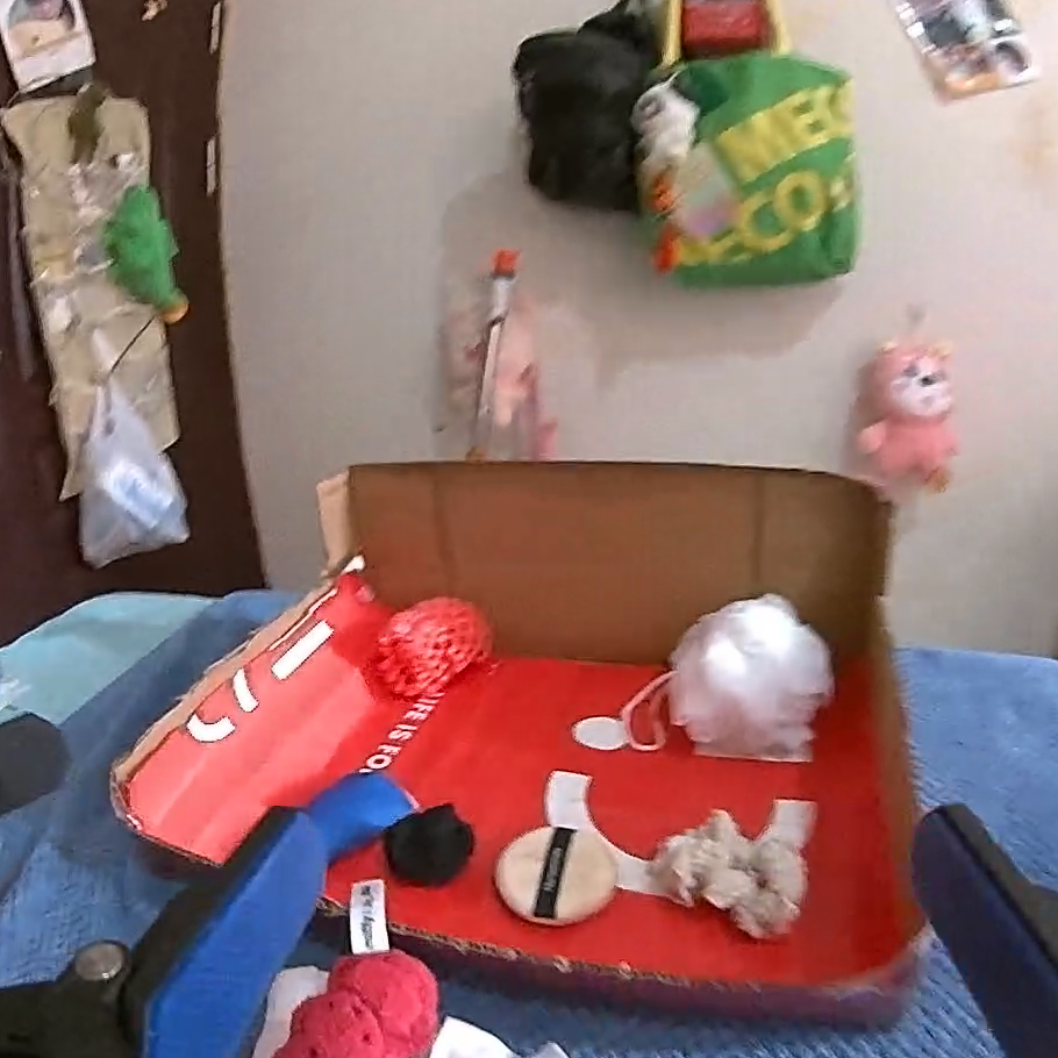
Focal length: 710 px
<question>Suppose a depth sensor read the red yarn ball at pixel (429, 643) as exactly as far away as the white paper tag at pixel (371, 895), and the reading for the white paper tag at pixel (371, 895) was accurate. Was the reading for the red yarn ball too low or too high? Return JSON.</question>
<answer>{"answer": "too low"}</answer>
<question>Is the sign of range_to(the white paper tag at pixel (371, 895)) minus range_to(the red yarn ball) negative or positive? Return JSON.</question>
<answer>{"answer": "negative"}</answer>
